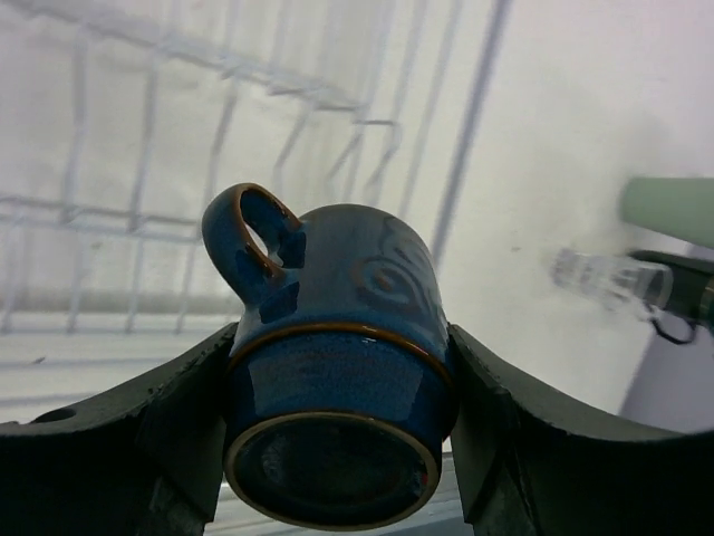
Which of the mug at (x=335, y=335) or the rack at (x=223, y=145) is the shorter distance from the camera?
The mug

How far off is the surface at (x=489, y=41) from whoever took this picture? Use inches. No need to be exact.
~15 inches

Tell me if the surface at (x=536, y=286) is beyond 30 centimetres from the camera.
Yes

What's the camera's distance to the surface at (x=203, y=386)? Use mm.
~107 millimetres

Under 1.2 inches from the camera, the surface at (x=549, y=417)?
No

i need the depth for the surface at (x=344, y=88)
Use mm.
~317 millimetres

